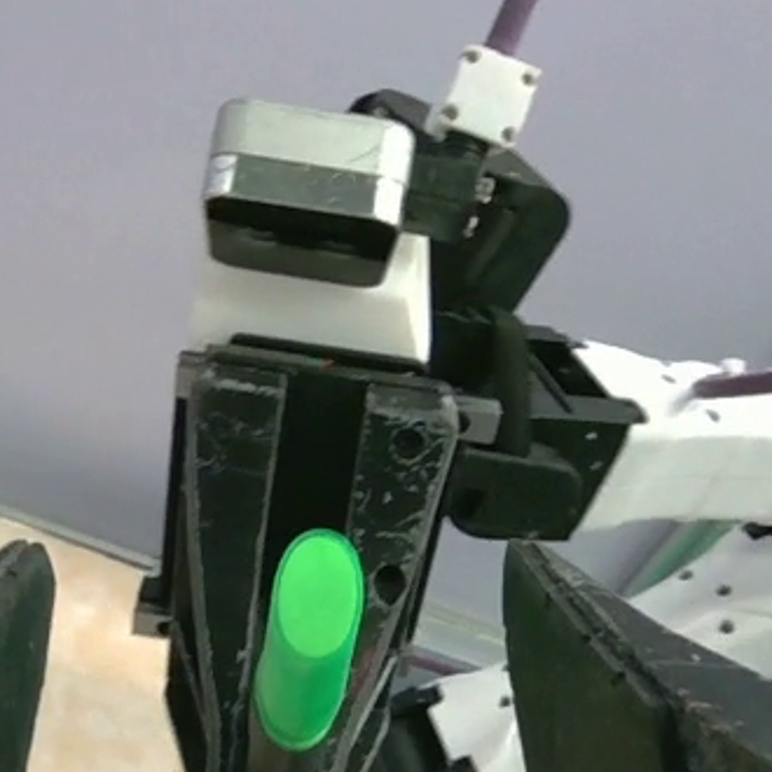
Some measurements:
max dimension of the green cap located at <316, 588>:
4.1 centimeters
the green cap located at <316, 588> width:
1.5 centimeters
depth reading for the green cap located at <316, 588>:
17.5 centimeters
